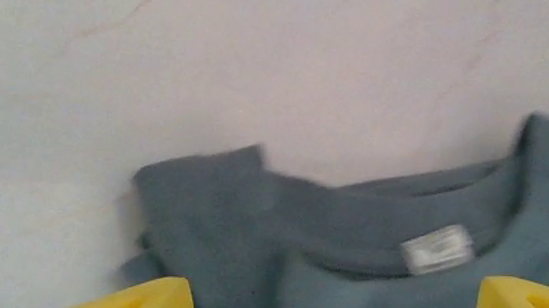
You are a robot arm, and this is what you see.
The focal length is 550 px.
<question>With sorted(objs, key=lambda o: -o.x), would the small pale tag seen at (437, 250) appear before or after a detection at the image's centre column?
(A) before
(B) after</question>
<answer>A</answer>
<question>Would the small pale tag seen at (437, 250) survive a crop that discards the left half of the image?
(A) yes
(B) no</question>
<answer>A</answer>
